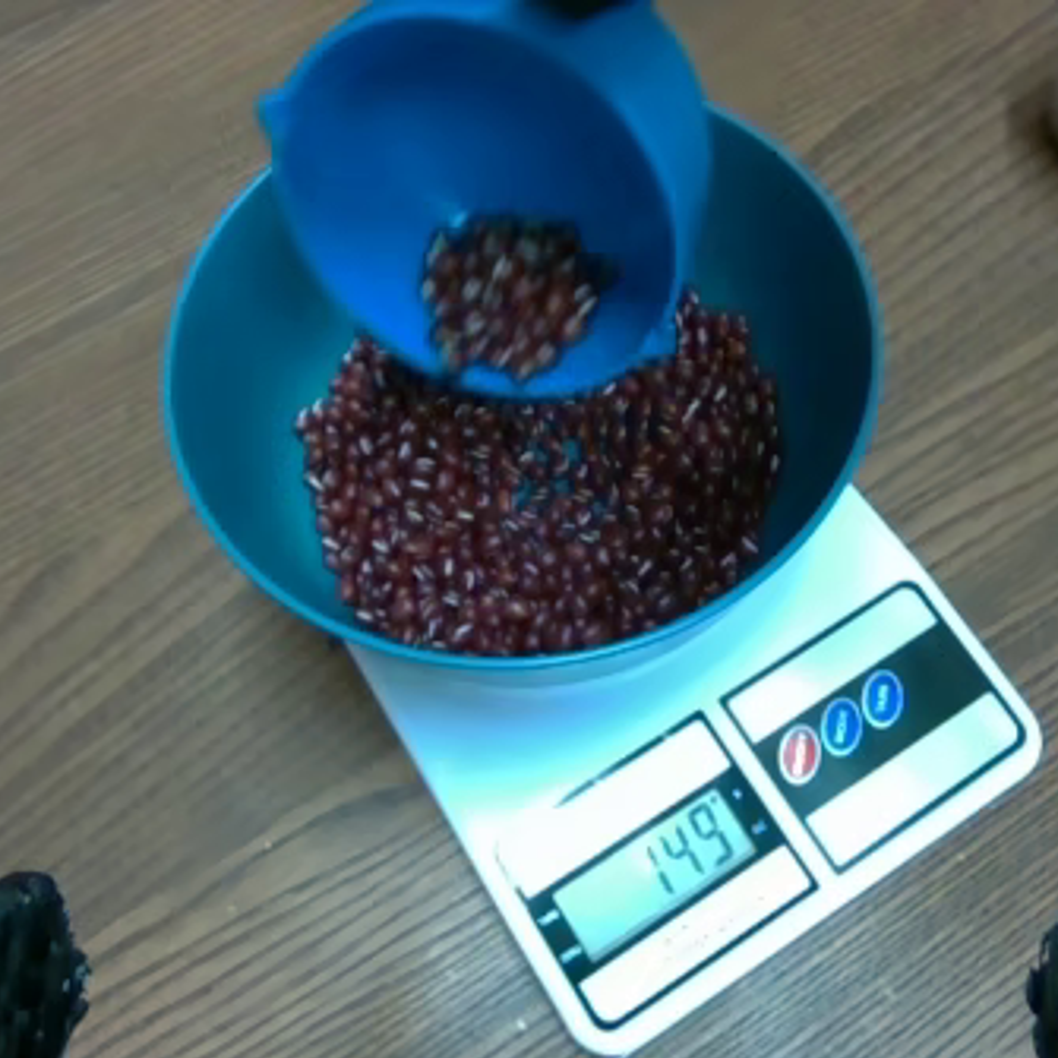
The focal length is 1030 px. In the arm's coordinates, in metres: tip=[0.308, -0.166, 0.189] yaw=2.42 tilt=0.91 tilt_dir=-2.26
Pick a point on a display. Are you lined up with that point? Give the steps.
Display: pixel (690, 851)
Spot straight below the gripper: (601, 1017)
Gap right in the image ~ 0.024 m
Gap up in the image ~ 0.041 m
Image right, in the arm's axes = (cos(yaw), sin(yaw)) = (cos(2.42), sin(2.42)) = (-0.751, 0.661)
Image up, in the arm's axes = (-sin(yaw), cos(yaw)) = (-0.661, -0.751)
Move = gap right * image right + gap up * image up = 0.024 * (-0.751, 0.661) + 0.041 * (-0.661, -0.751) = (-0.045, -0.015) m
New position = tip + move = (0.308, -0.166) + (-0.045, -0.015) = (0.263, -0.181) m
Length of the move = sqrt((-0.045)**2 + (-0.015)**2) = 0.047 m
Lined up (within 0.02 m)? 0.047 >= 0.02, so no
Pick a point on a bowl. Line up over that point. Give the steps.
Bowl: pixel (263, 330)
Spot straight below the gripper: (601, 1017)
Gap right in the image ~ -0.088 m
Gap up in the image ~ 0.165 m
Image right, in the arm's axes = (cos(yaw), sin(yaw)) = (cos(2.42), sin(2.42)) = (-0.751, 0.661)
Image up, in the arm's axes = (-sin(yaw), cos(yaw)) = (-0.661, -0.751)
Move = gap right * image right + gap up * image up = -0.088 * (-0.751, 0.661) + 0.165 * (-0.661, -0.751) = (-0.043, -0.182) m
New position = tip + move = (0.308, -0.166) + (-0.043, -0.182) = (0.265, -0.348) m
Length of the move = sqrt((-0.043)**2 + (-0.182)**2) = 0.187 m
Lined up before the move (within 0.02 m)? 0.187 >= 0.02, so no
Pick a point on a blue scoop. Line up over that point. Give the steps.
Blue scoop: pixel (465, 108)
Spot straight below the gripper: (601, 1017)
Gap right in the image ~ -0.024 m
Gap up in the image ~ 0.159 m
Image right, in the arm's axes = (cos(yaw), sin(yaw)) = (cos(2.42), sin(2.42)) = (-0.751, 0.661)
Image up, in the arm's axes = (-sin(yaw), cos(yaw)) = (-0.661, -0.751)
Move = gap right * image right + gap up * image up = -0.024 * (-0.751, 0.661) + 0.159 * (-0.661, -0.751) = (-0.087, -0.135) m
New position = tip + move = (0.308, -0.166) + (-0.087, -0.135) = (0.221, -0.301) m
Length of the move = sqrt((-0.087)**2 + (-0.135)**2) = 0.161 m
Lined up before the move (within 0.02 m)? 0.161 >= 0.02, so no
